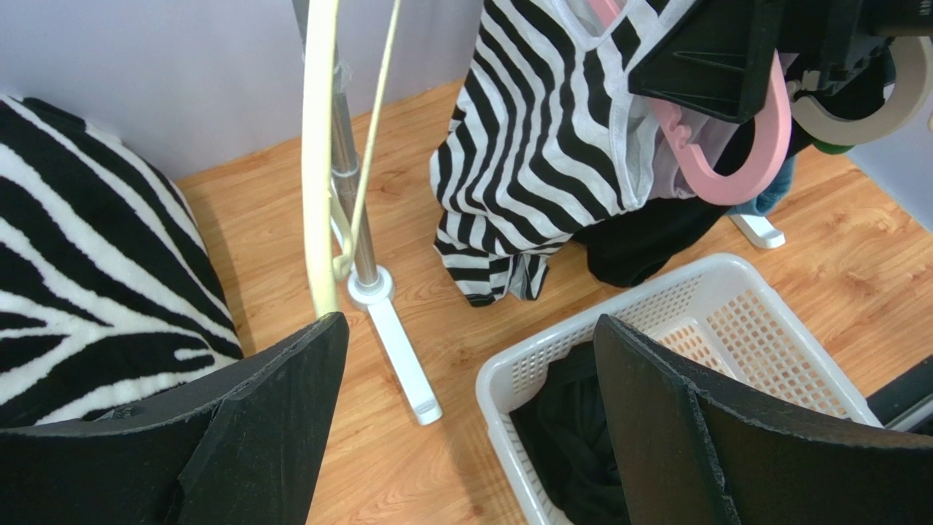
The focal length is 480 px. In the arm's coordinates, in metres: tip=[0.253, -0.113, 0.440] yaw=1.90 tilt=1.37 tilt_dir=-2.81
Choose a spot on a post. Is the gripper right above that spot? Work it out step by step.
Post: at (347, 201)
Spot straight below the gripper: (469, 469)
Offset right in the picture: about -0.113 m
Offset up in the picture: about 0.200 m
Picture right, in the arm's axes = (cos(yaw), sin(yaw)) = (cos(1.90), sin(1.90)) = (-0.323, 0.946)
Picture up, in the arm's axes = (-sin(yaw), cos(yaw)) = (-0.946, -0.323)
Move = offset right * picture right + offset up * picture up = -0.113 * (-0.323, 0.946) + 0.200 * (-0.946, -0.323) = (-0.153, -0.171) m
New position = tip + move = (0.253, -0.113) + (-0.153, -0.171) = (0.100, -0.284) m
Distance to move = sqrt((-0.153)^2 + (-0.171)^2) = 0.229 m
Lined up (within 0.02 m)? 0.229 >= 0.02, so no
